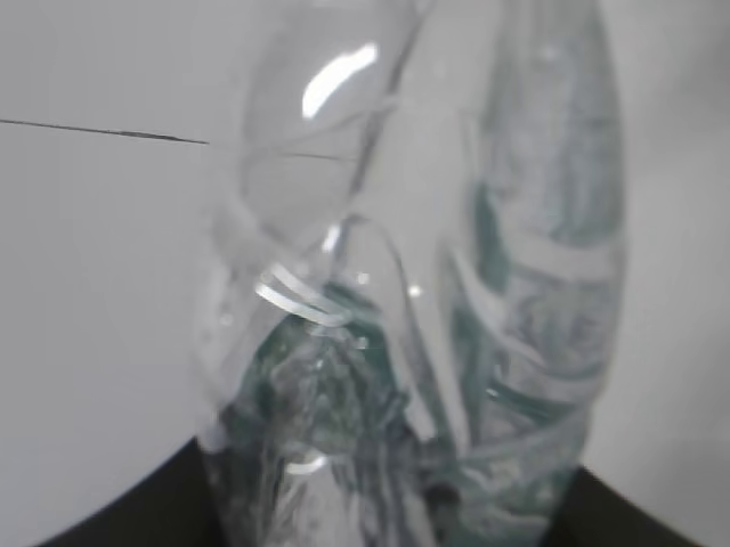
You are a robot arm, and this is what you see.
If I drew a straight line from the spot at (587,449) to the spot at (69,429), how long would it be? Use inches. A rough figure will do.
It comes to 11 inches.
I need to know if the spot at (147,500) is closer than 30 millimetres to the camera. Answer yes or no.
No.
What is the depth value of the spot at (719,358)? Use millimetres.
Around 210 millimetres.
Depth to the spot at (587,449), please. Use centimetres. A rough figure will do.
I'd say 28 centimetres.
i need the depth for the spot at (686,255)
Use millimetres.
That's 229 millimetres.
